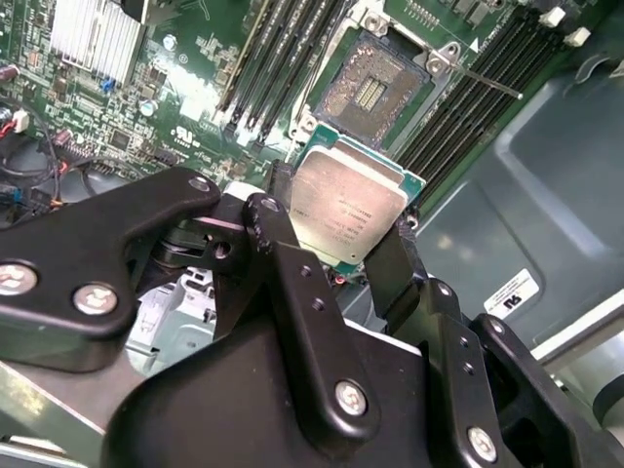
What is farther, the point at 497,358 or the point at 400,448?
the point at 497,358

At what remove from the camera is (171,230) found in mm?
98

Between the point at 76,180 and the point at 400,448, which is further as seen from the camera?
the point at 76,180

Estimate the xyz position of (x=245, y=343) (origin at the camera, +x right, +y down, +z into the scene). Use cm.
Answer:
(-1.2, 2.1, 7.1)

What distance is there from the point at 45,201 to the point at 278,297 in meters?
0.250

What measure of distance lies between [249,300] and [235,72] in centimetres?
18.8

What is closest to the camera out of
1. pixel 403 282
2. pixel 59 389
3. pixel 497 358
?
pixel 59 389

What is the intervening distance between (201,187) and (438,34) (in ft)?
0.624

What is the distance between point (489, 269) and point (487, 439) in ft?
0.539

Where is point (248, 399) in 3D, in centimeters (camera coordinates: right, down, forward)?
(-1.0, 2.7, 6.1)

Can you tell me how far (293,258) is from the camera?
3.53 inches

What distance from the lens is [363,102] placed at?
24.7 cm

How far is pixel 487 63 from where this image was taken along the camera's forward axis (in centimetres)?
23.3

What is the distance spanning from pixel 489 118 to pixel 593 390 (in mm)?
242

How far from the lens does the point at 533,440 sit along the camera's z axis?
9.1cm

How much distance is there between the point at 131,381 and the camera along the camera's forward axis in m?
0.063

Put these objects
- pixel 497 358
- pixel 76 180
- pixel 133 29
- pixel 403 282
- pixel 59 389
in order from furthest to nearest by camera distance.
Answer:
pixel 76 180
pixel 133 29
pixel 403 282
pixel 497 358
pixel 59 389

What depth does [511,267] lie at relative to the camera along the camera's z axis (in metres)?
0.206

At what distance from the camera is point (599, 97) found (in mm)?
206

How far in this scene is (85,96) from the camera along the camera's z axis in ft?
0.814

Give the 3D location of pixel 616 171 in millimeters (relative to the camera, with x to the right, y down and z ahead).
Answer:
(143, -29, 178)

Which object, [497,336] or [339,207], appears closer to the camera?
[497,336]

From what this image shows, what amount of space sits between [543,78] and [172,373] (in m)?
0.271
